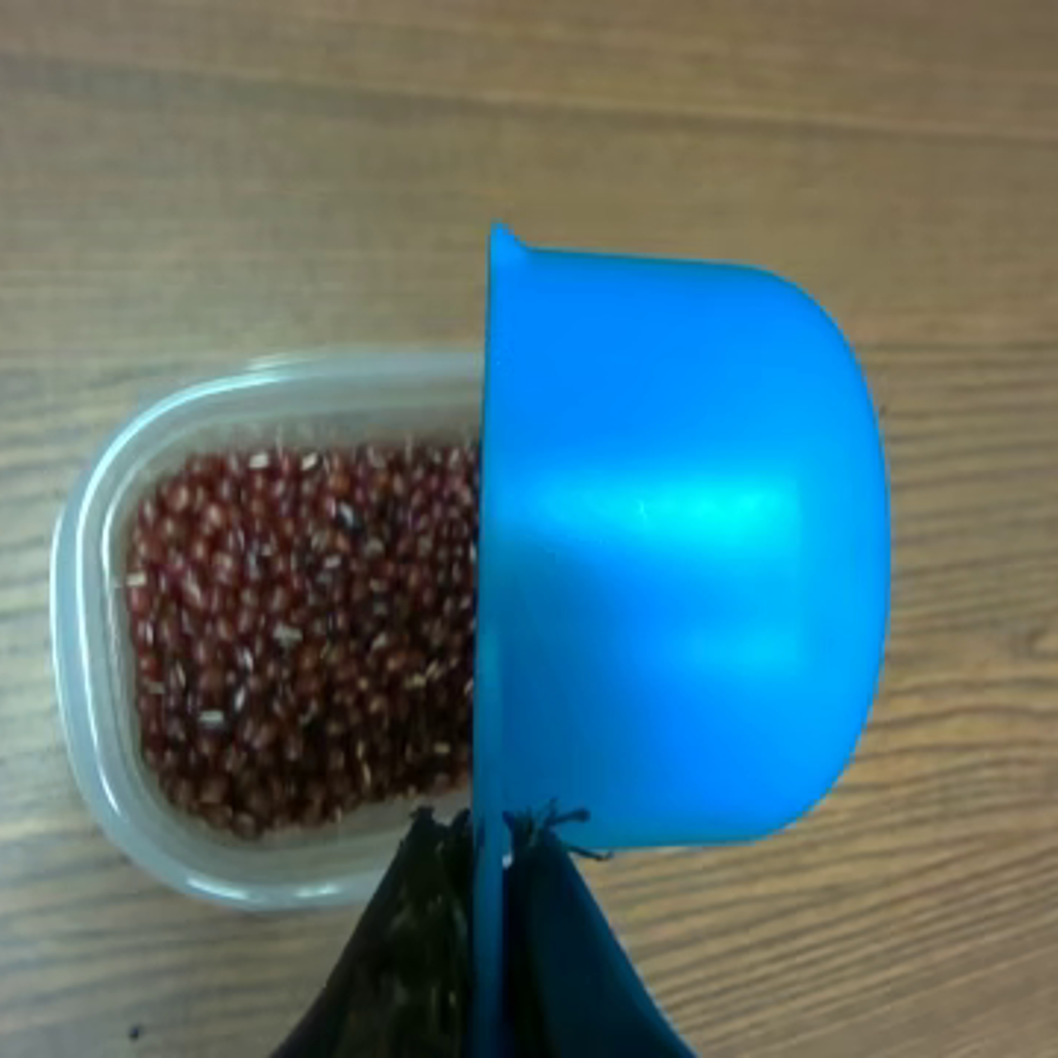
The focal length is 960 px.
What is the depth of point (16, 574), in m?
0.252
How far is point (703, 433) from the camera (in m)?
0.096
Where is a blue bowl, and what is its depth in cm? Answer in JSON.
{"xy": [680, 633], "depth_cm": 9.5}
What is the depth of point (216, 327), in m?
0.278
